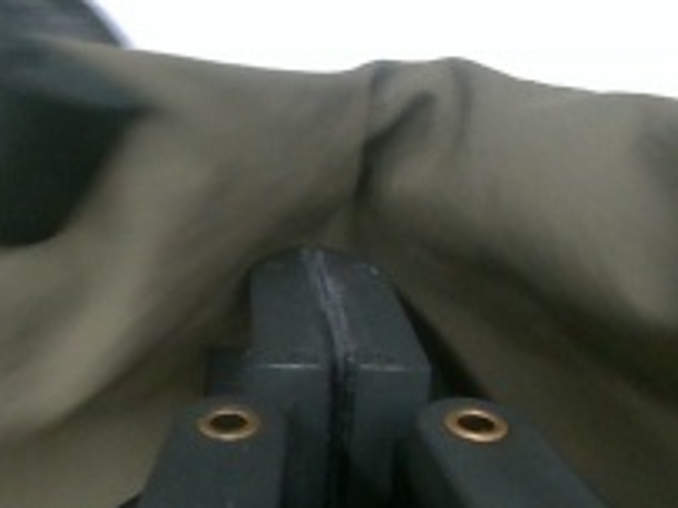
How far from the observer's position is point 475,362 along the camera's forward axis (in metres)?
0.12

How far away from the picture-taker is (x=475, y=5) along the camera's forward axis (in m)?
0.16

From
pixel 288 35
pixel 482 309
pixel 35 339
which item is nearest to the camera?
pixel 35 339

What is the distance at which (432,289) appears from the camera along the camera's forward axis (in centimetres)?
12.8

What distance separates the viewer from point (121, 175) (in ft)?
0.33

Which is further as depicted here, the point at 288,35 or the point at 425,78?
the point at 288,35

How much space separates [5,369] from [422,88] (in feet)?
0.27

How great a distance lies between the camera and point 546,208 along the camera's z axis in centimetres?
11.2

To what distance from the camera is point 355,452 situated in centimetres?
8.0

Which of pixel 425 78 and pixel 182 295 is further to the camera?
pixel 425 78

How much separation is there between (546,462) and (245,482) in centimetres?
2.7

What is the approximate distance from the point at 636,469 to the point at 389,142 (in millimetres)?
66

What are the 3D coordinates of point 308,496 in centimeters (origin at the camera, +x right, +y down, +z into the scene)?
(-0.4, 2.7, 8.1)

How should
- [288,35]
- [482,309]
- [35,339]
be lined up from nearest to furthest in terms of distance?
[35,339]
[482,309]
[288,35]

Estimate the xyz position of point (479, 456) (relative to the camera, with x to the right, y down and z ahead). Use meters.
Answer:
(0.013, 0.019, 0.068)

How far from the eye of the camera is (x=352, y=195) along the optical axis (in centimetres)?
13.2

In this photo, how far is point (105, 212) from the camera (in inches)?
4.00

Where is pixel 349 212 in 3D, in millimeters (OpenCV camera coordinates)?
(1, -8, 134)

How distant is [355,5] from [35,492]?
0.12m

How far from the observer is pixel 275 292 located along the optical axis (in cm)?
9.8

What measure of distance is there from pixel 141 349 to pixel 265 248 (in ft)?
0.09

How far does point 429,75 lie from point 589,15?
0.166ft
